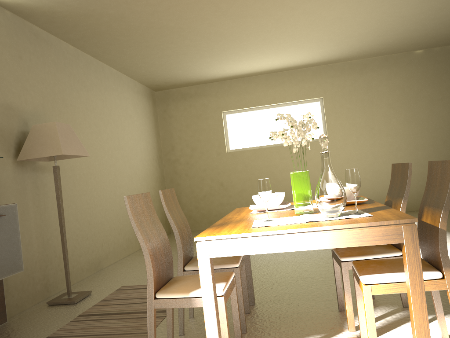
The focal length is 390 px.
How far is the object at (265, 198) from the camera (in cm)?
214.5
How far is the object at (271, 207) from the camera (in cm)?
274.1
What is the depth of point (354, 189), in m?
1.956
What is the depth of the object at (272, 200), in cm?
274.1
